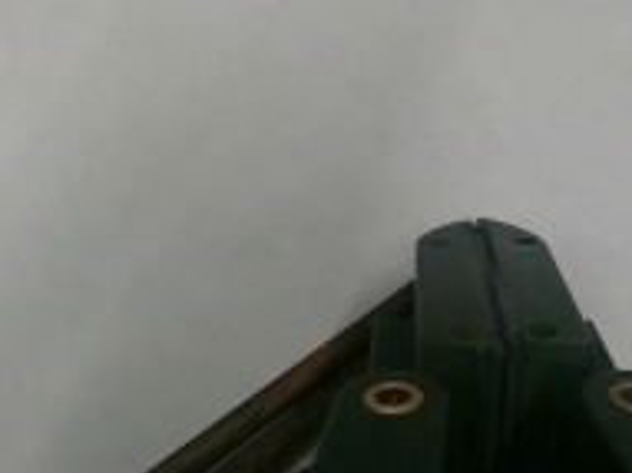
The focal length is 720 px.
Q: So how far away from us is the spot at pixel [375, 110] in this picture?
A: I'd say 0.131 metres.
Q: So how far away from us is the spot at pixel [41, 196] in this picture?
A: I'd say 0.129 metres.
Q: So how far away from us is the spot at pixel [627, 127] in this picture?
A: I'd say 0.125 metres.
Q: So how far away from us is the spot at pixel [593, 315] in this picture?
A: I'd say 0.113 metres.
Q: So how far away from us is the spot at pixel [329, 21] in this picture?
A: I'd say 0.139 metres.
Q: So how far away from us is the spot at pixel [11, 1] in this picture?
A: I'd say 0.145 metres.
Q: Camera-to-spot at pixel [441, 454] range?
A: 0.062 metres, roughly.
